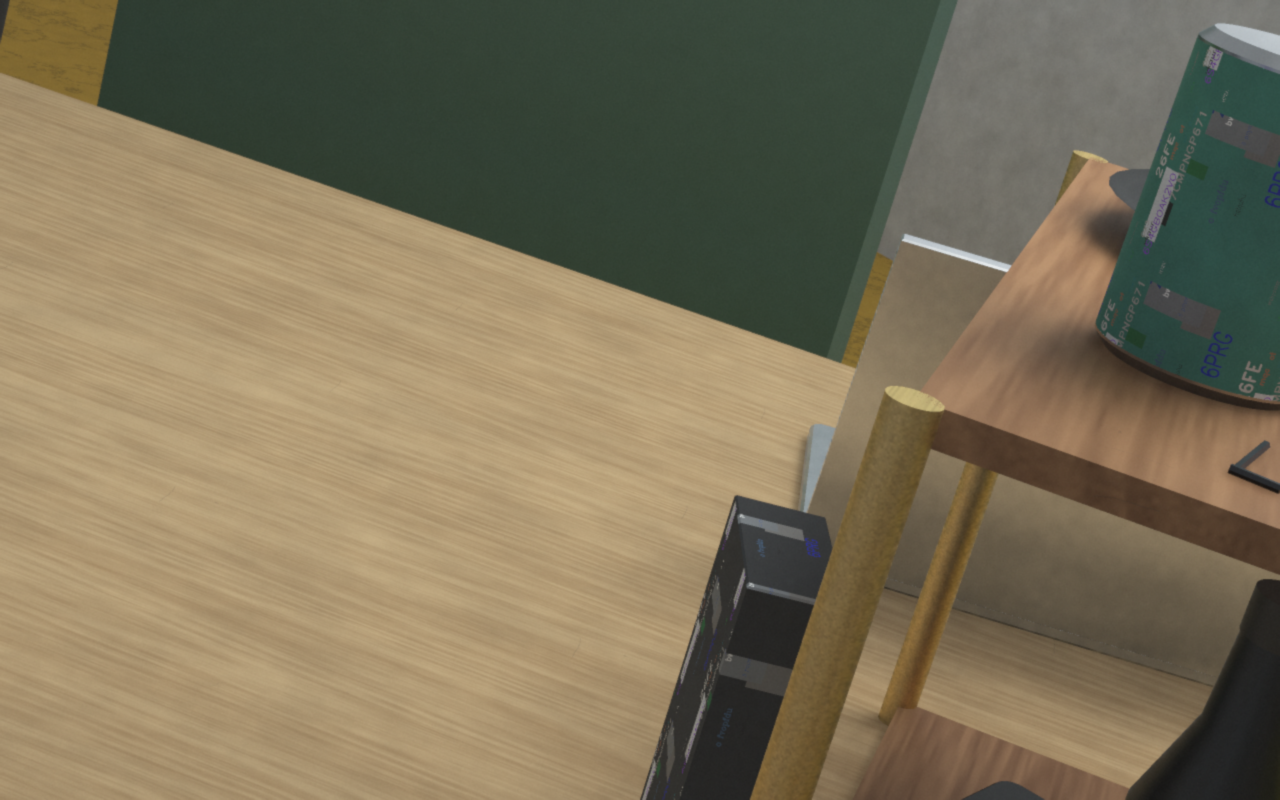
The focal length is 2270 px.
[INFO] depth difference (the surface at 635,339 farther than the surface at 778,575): 0.86 metres
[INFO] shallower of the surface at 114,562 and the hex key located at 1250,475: the hex key located at 1250,475
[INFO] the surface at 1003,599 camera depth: 1.36 metres
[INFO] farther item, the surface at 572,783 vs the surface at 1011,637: the surface at 1011,637
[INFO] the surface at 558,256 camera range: 2.18 metres
